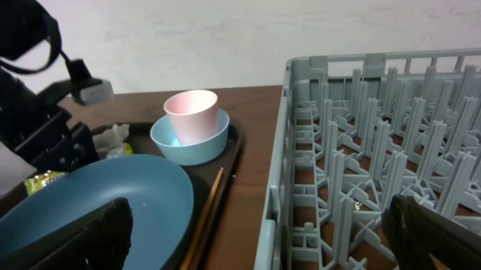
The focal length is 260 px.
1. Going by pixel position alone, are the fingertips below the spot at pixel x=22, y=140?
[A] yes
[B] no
A
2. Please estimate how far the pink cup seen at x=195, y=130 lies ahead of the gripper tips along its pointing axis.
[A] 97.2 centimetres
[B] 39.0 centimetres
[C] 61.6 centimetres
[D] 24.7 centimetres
D
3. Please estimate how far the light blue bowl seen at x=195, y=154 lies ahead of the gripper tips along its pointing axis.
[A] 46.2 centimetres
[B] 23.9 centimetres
B
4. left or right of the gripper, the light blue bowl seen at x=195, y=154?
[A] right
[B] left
B
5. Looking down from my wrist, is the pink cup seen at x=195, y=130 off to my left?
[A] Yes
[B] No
A
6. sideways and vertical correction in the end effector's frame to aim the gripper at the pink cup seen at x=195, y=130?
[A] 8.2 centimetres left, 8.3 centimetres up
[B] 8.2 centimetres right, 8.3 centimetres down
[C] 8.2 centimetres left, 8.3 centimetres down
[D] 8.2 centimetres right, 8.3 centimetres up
C
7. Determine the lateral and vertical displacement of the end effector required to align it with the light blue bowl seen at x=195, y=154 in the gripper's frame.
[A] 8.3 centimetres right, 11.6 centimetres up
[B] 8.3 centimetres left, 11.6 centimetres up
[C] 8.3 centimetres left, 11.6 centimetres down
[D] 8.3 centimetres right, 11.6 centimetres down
C
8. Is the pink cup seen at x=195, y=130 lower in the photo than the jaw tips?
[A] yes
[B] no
B
